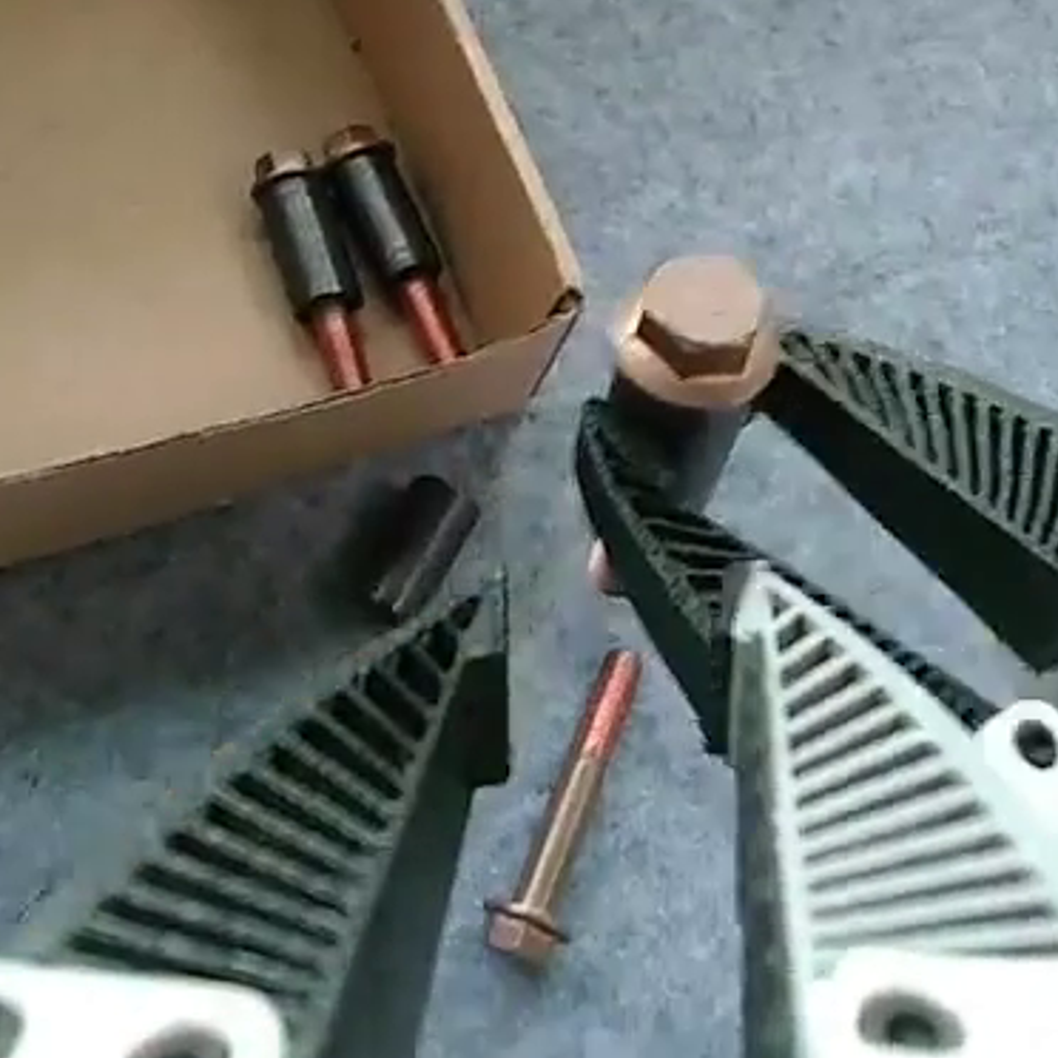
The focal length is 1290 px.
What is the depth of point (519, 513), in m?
0.316
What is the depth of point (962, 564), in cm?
18.5
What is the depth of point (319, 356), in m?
0.318
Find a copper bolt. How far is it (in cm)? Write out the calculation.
Position in the image: (521, 928)
Opposite edges: (512, 954), (637, 689)
Apparent size = sqrt((637 - 512)^2 + (954 - 689)^2) = 293 px
Physical size: about 6.4 cm
Distance from the camera = focal length * physical size / apparent size = 1290 * 6.4 / 293 = 28.2 cm
